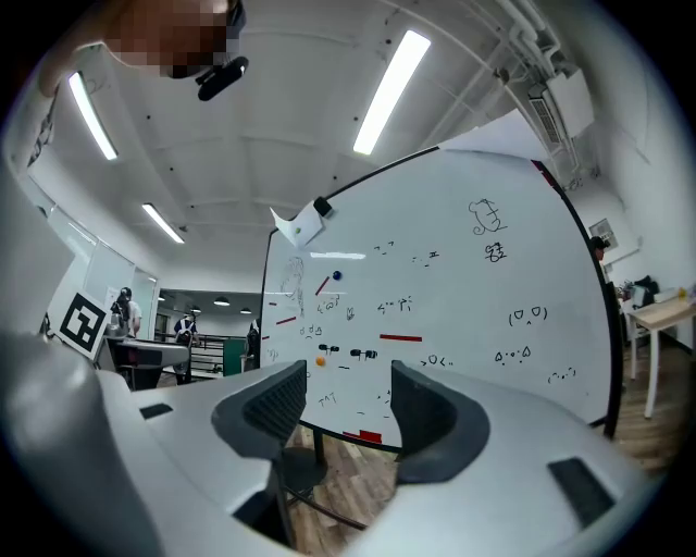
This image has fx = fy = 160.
The distance between the camera and the blue magnet at (336, 277) comes out to 53.5 centimeters.
Looking at point (306, 198) and the orange magnet at (321, 360), the one further back is point (306, 198).
Along the camera's viewing axis, point (321, 195) is 298.8 centimeters out.
The camera's distance to point (248, 214) is greater than its distance to point (302, 298) by 261.3 centimeters.
Straight-line distance, the blue magnet at (336, 277) to the orange magnet at (321, 360): 27.0 centimeters.
Seen from the camera, point (397, 272) lies at a depth of 43.0 centimeters.
Between point (302, 298) and point (248, 214), the distance is 365.4 centimeters.
